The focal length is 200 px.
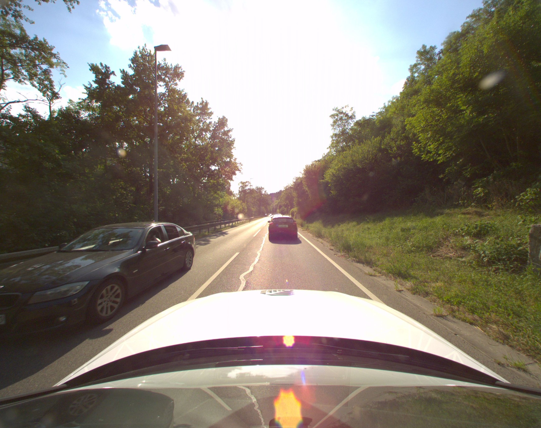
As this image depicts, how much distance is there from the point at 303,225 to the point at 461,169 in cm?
1512

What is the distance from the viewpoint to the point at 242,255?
7.52 meters

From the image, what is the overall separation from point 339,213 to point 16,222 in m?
21.4

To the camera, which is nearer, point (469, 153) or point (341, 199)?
point (469, 153)

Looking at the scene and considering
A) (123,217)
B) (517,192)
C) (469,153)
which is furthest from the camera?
(123,217)

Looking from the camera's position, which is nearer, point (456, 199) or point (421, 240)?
point (421, 240)

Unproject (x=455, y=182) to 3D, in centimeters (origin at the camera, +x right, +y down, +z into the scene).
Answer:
(890, -147, 993)

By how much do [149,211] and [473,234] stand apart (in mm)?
17710

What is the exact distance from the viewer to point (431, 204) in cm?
958

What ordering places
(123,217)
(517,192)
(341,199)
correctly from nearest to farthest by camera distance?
1. (517,192)
2. (123,217)
3. (341,199)

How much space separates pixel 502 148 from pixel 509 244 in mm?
7555

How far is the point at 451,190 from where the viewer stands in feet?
30.3

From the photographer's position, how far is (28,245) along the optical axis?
8.22 meters

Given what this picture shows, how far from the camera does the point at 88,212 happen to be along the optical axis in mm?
9203

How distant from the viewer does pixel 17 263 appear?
4.57 metres

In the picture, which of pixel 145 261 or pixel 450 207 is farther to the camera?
pixel 450 207

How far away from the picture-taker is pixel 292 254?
24.7ft

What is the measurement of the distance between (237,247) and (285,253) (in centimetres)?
270

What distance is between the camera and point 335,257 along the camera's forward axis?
704 centimetres

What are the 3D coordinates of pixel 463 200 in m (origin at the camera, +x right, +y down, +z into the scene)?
(7.71, -0.49, 8.24)

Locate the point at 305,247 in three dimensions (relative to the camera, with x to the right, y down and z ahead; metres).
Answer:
(1.43, 1.56, 9.22)

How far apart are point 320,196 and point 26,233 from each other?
22.5m

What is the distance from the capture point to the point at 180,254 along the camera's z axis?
5314mm
